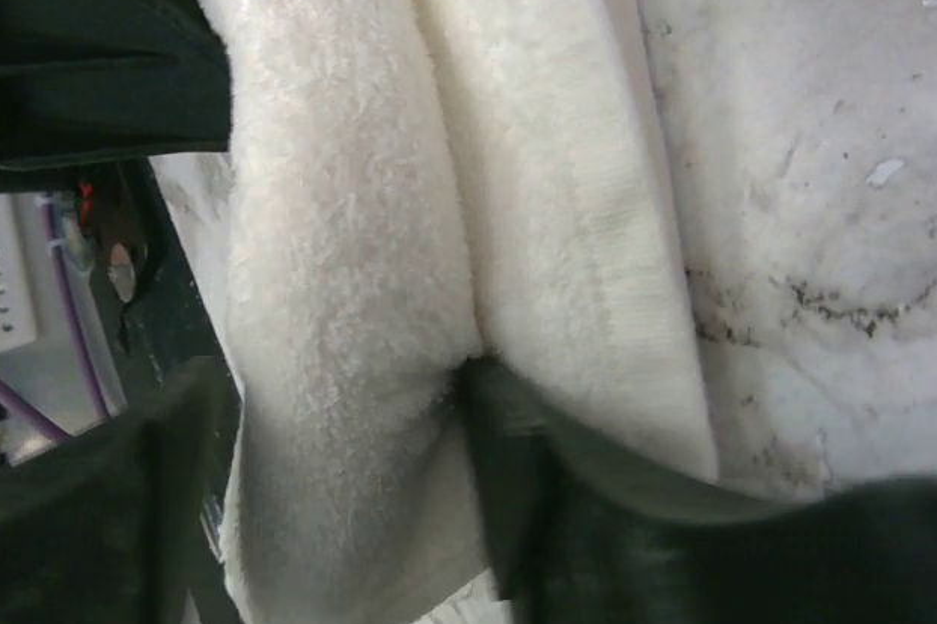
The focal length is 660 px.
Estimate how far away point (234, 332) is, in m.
0.130
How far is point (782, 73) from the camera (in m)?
0.103
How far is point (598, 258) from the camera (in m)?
0.115
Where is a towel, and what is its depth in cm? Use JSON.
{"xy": [452, 231], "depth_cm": 12.7}
